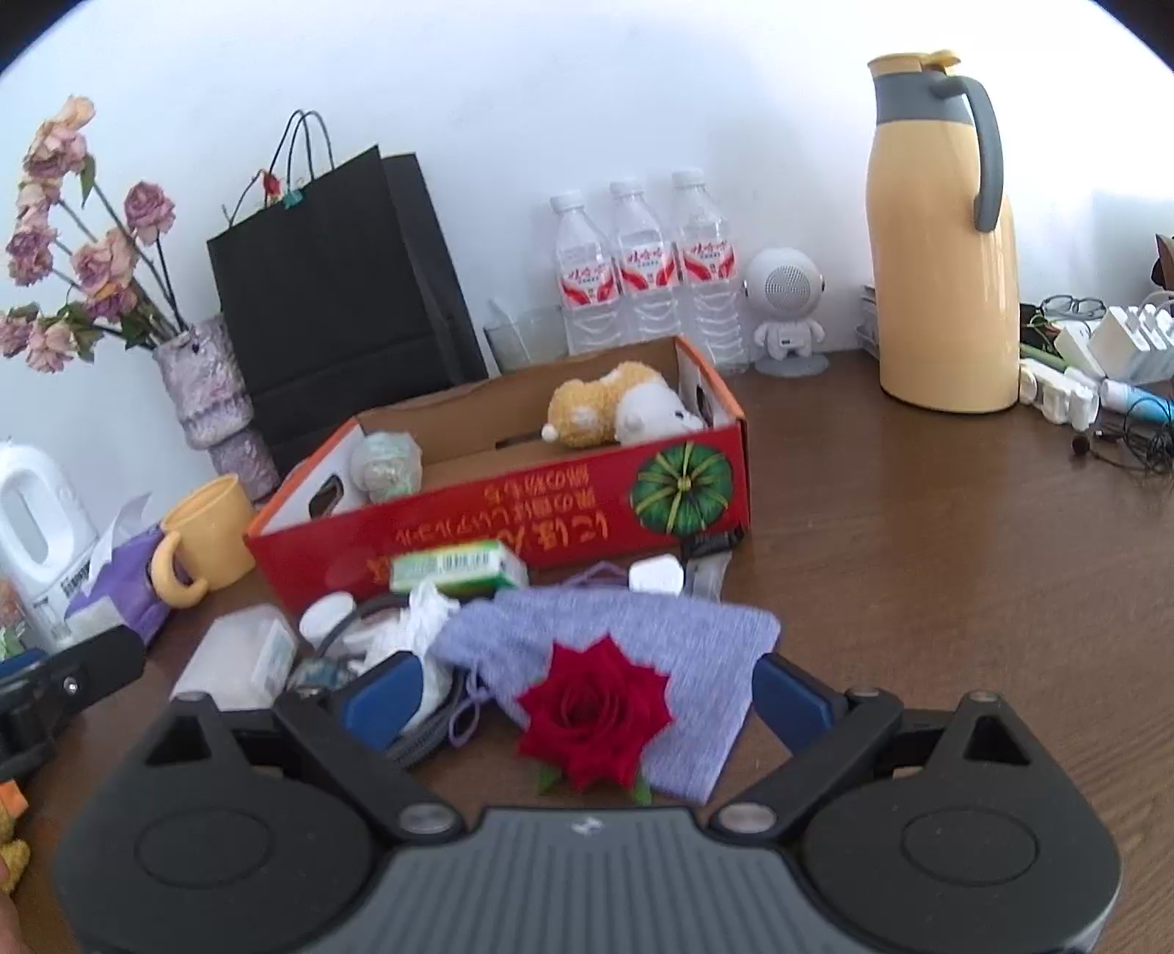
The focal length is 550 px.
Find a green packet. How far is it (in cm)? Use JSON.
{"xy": [478, 568], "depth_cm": 27.5}
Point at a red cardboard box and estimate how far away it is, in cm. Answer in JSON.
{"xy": [560, 505], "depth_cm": 30.5}
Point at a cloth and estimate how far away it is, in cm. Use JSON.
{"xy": [706, 647], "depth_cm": 23.8}
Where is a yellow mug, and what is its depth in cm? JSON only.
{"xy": [205, 525], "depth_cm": 40.1}
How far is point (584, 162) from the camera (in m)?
0.487
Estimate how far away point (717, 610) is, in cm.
25.0
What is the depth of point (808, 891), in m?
0.043
